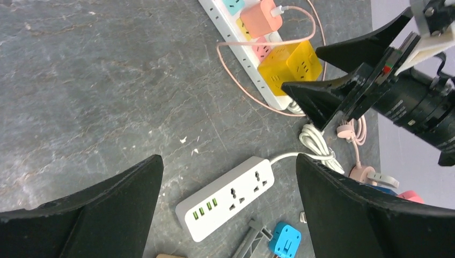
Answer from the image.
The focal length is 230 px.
Q: Quick one, camera's view: which side of the blue plug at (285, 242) is farther from the gripper, left or right?
A: Right
Q: Measuring how far the blue plug is from the power strip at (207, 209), with the tape's end hooked on the blue plug, which way does the tape run across the photo: left or right?
A: Left
Q: If this shot were displayed mirrored, like a selfie preview, is the yellow cube adapter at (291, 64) on the right or left of the power strip?
A: Left
